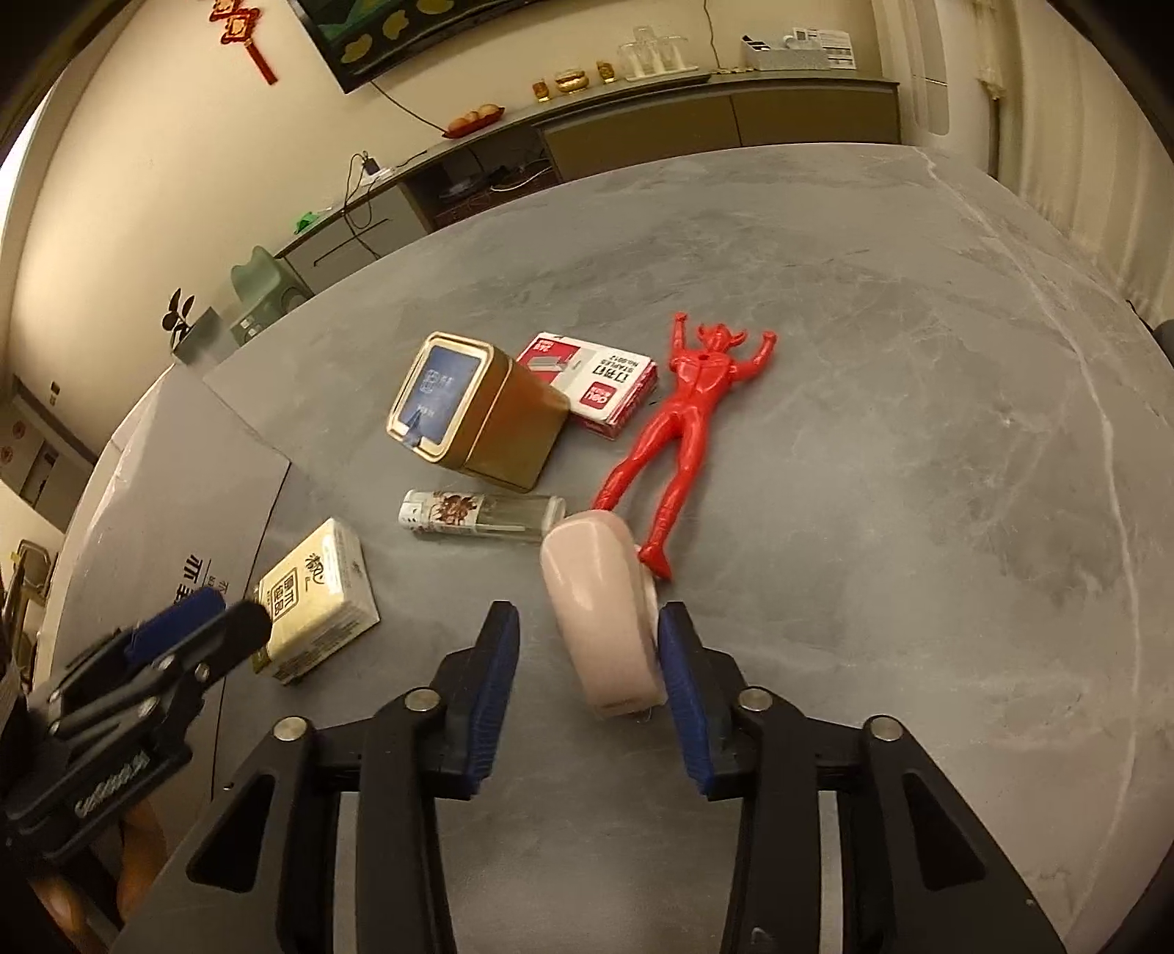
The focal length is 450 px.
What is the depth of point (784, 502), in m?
0.152
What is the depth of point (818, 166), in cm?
28.9
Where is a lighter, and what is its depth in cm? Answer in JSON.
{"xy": [481, 514], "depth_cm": 18.2}
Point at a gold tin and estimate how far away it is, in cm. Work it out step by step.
Pixel: (481, 414)
Endpoints: (451, 470), (507, 354)
Size in pixels = sqrt((507 - 451)^2 + (470 - 354)^2) = 129 px
Physical size ≈ 4.6 cm
Depth = focal length * physical size / size in pixels = 450 * 4.6 / 129 = 16.0 cm
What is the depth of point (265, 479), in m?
0.260
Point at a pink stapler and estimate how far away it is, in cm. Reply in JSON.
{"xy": [606, 624], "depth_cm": 11.5}
